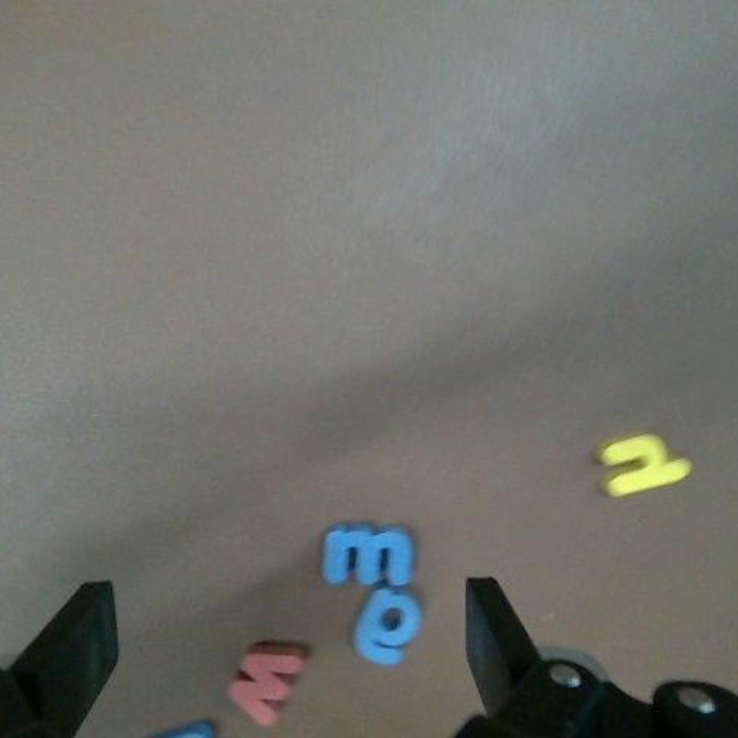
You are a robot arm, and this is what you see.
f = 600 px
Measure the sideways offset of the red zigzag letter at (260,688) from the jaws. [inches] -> 0.8 left
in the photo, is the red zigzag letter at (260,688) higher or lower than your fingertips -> Lower
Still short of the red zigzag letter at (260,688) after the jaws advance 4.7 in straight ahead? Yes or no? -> No
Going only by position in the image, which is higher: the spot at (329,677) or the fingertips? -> The fingertips
